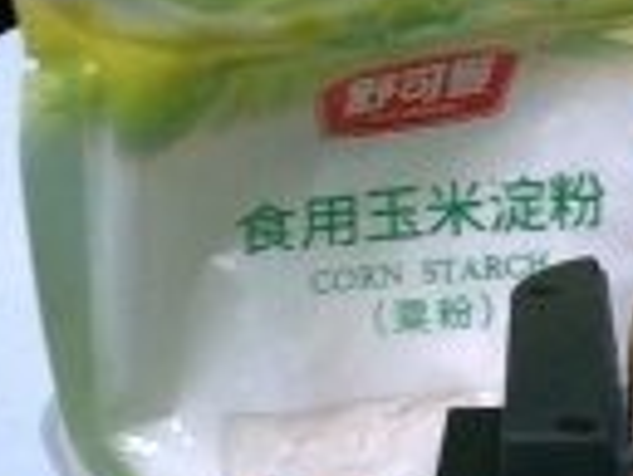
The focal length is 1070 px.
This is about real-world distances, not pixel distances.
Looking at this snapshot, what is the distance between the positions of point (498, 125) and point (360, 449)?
0.231ft

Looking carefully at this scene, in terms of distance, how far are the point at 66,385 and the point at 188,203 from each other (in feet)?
0.140

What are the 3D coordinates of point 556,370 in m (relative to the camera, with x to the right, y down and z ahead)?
(0.019, 0.011, 0.085)

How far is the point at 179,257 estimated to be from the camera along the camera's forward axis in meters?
0.203

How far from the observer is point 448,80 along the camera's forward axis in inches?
7.80

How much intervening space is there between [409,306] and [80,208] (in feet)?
0.210

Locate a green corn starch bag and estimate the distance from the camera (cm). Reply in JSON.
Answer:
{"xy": [341, 301], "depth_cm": 21.4}

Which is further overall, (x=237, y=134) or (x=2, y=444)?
(x=2, y=444)

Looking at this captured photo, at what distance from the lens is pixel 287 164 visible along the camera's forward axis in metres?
0.201

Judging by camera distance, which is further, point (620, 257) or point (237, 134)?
point (620, 257)

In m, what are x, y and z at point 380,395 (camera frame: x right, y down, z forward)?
(0.013, 0.032, 0.216)

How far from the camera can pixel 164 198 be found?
7.59 inches

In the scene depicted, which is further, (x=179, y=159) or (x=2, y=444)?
(x=2, y=444)

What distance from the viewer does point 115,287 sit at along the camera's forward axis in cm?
20.1

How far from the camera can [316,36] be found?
176 millimetres

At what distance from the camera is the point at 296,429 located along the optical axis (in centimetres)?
21.7

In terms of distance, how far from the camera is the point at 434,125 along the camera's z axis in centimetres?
20.5

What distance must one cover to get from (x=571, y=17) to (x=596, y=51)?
1.0cm
